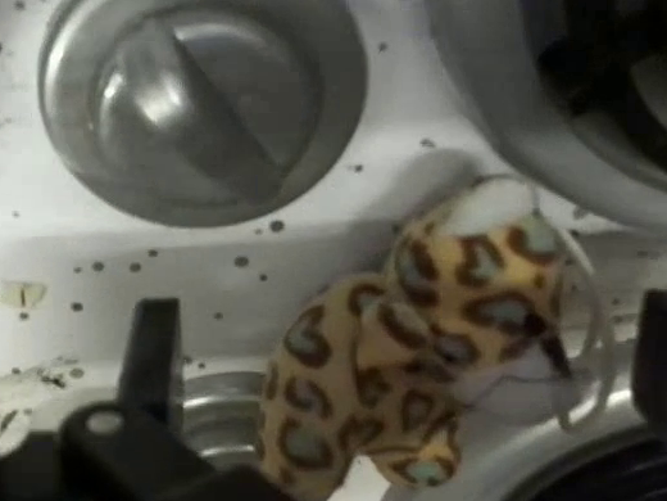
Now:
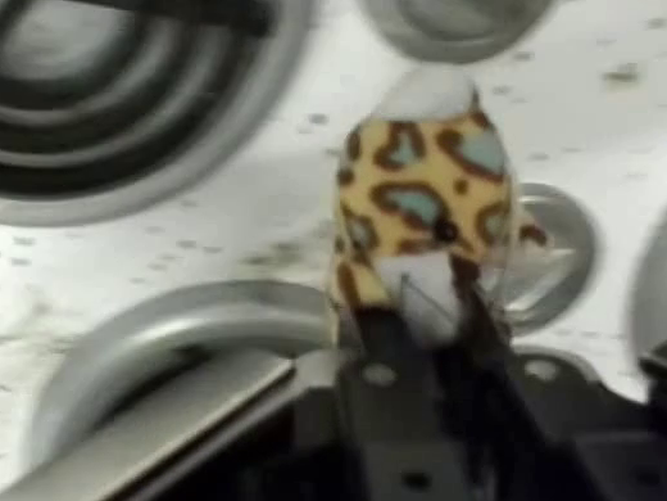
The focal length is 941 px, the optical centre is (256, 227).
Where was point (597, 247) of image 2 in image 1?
hidden
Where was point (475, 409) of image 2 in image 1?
on the gripper
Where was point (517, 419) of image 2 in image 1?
on the gripper
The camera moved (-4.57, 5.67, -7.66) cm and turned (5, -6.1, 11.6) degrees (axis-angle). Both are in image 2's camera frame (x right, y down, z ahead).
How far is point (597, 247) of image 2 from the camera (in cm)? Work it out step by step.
Match in image 1: hidden, so can't triangulate
Depth by eye: about 27.9 cm
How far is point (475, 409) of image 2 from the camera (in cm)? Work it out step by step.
Match in image 1: it moves with the camera, so can't triangulate
Depth by eye: about 12.5 cm
